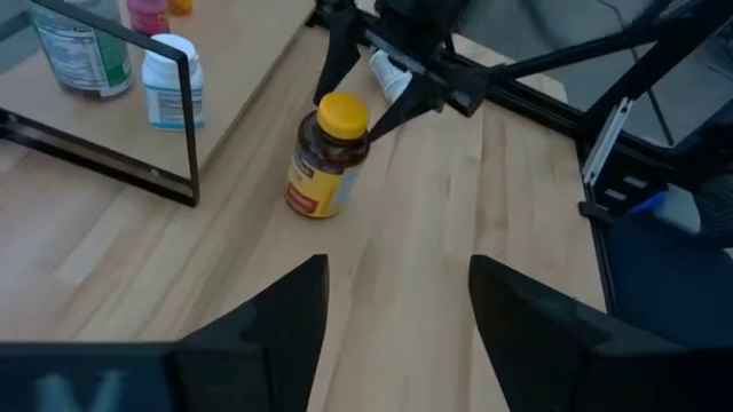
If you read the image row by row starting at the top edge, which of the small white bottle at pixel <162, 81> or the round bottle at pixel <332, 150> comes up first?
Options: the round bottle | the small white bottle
the small white bottle

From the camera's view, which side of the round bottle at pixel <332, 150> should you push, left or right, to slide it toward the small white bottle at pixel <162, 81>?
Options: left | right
right

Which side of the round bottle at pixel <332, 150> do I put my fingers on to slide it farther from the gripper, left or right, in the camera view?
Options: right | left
right

